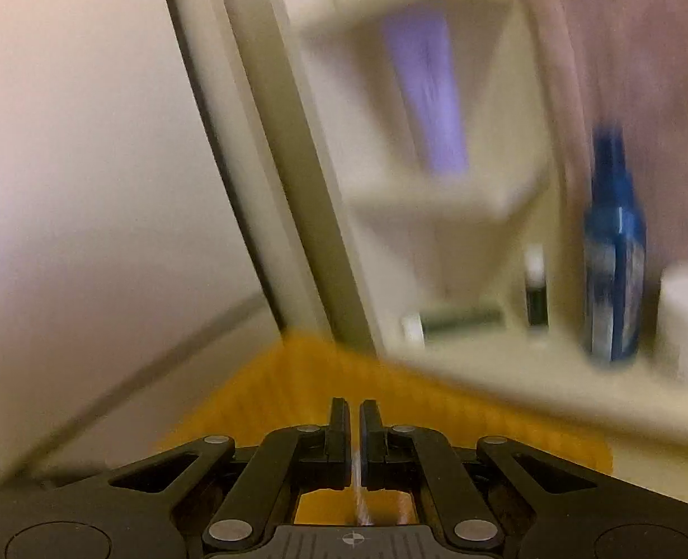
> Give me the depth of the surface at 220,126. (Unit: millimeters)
429
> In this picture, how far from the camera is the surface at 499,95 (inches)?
10.4
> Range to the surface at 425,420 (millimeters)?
287
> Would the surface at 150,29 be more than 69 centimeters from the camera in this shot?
no
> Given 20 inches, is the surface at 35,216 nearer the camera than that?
yes
